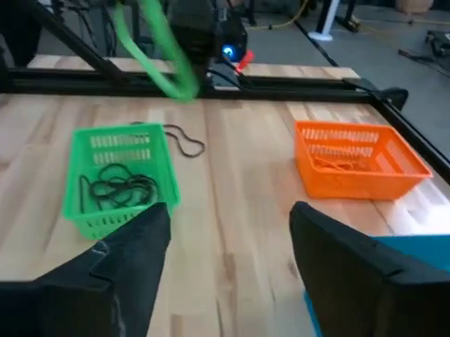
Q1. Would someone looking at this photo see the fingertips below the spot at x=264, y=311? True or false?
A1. False.

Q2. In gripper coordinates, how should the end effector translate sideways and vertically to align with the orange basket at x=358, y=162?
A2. Right: 22.5 cm; down: 10.5 cm.

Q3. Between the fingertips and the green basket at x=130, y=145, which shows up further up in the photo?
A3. The green basket at x=130, y=145.

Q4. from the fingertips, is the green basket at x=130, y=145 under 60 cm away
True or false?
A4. True.

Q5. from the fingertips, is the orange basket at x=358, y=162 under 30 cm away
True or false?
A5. False.

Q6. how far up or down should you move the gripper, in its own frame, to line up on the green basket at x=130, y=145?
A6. Down: 6.5 cm.

